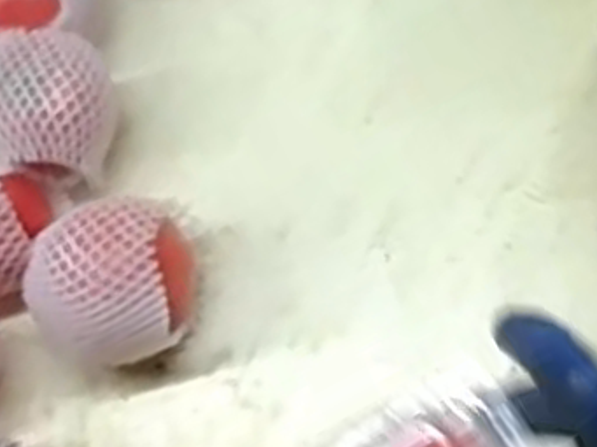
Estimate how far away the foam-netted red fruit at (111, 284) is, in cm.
63.3
